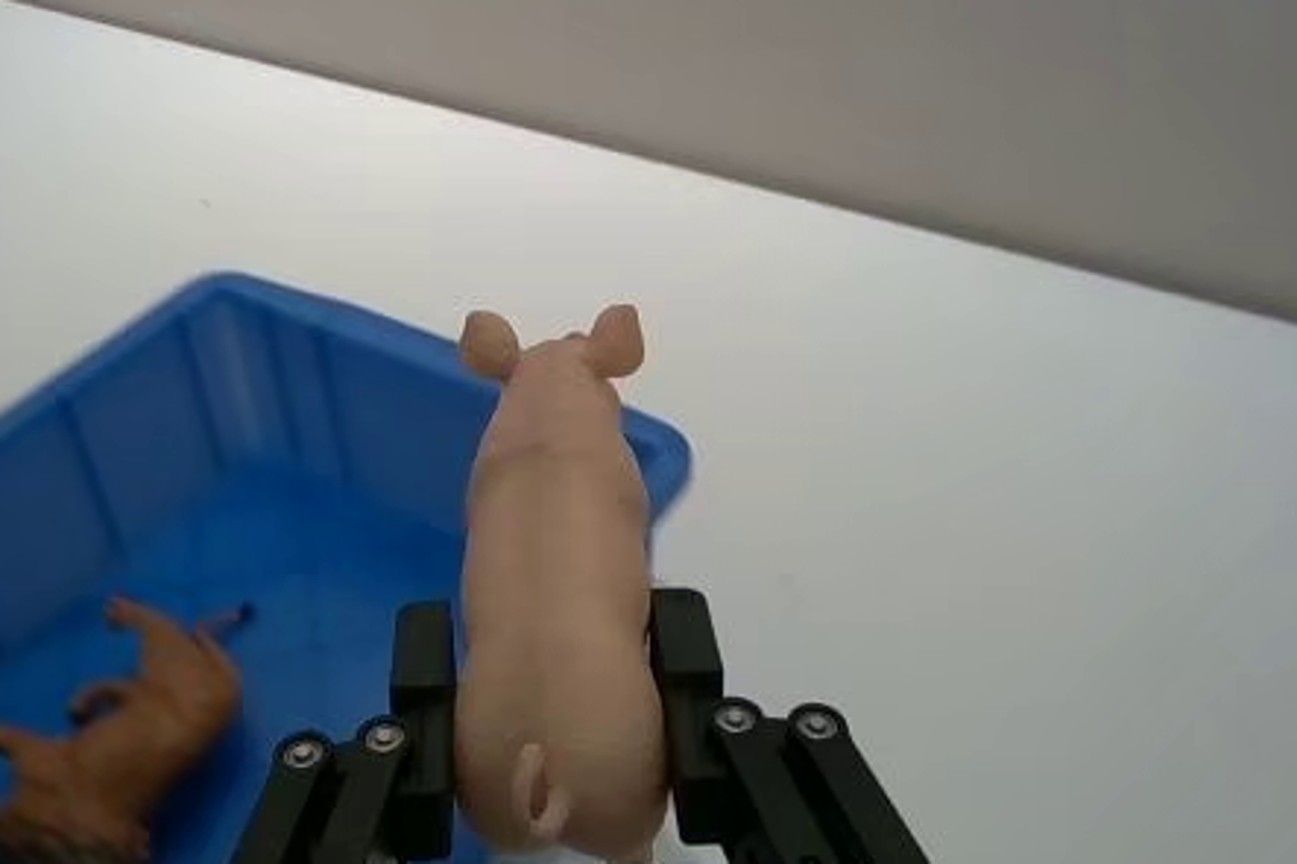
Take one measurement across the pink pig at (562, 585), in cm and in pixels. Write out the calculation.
True span ≈ 2.6 cm
Edge pixels: (464, 585), (648, 585)
Apparent span = 648 − 464 = 184 px
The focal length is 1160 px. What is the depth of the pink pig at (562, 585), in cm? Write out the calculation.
Depth = focal length × true span ÷ apparent span = 1160 × 2.6 ÷ 184 = 16.4 cm
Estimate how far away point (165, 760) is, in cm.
28.5
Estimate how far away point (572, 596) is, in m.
0.158
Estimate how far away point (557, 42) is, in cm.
58.0
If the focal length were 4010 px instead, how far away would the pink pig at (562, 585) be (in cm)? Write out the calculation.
Depth = focal length × true span ÷ apparent span = 4010 × 2.6 ÷ 184 = 56.7 cm
